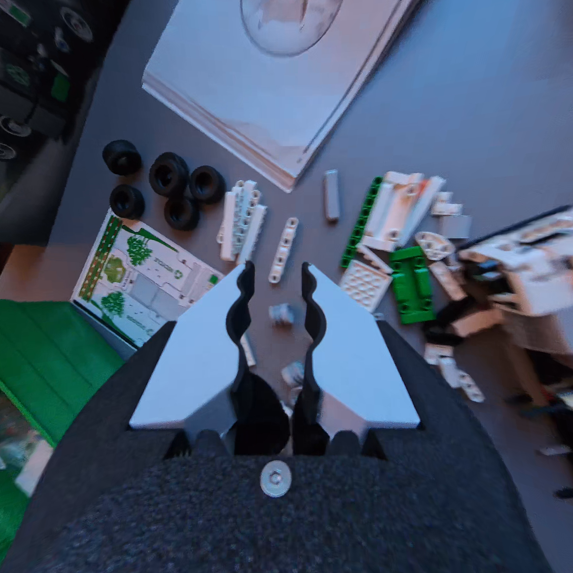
1. How far away from the viewer does the single white beam at x=284, y=250 sit? Give it in mm.
221 millimetres
2. Which one is deeper in the image, the white plate at x=365, y=285 or the point at x=148, y=392?
the white plate at x=365, y=285
3. distance camera the green bin at x=17, y=355
Give it in mm.
192 millimetres
4. Can you tell how far the green beam at x=362, y=219 is from the camera? Give it in mm.
205 millimetres
5. Which is the more faraway one, the partly built truck at x=527, y=263 or the sticker sheet at x=143, y=280?
the sticker sheet
